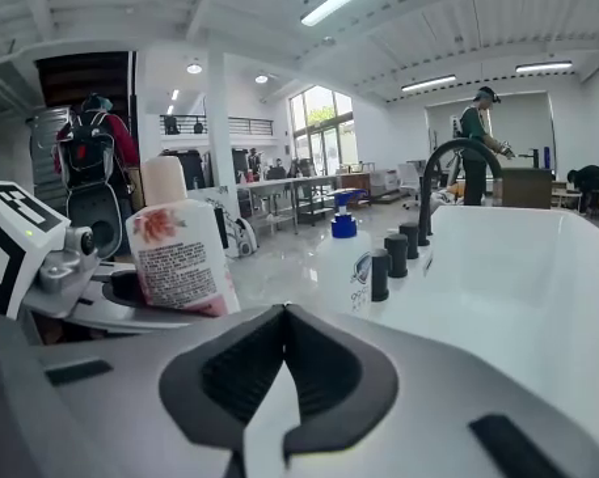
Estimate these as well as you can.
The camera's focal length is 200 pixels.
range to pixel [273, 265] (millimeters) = 2055
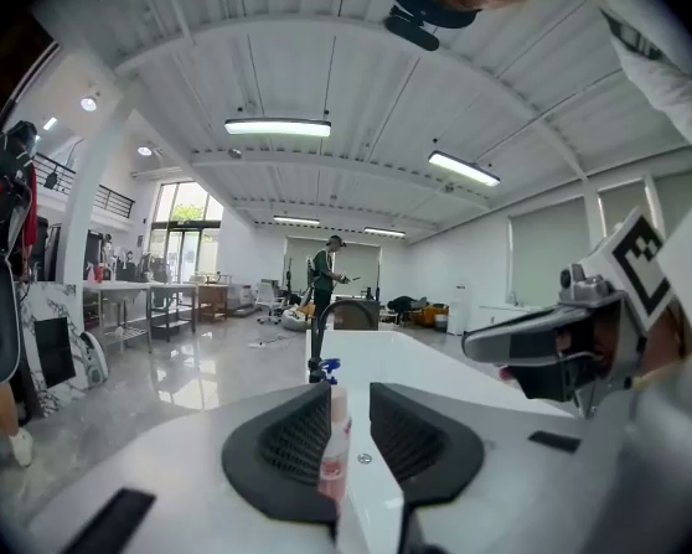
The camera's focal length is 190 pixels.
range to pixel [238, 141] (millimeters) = 2410
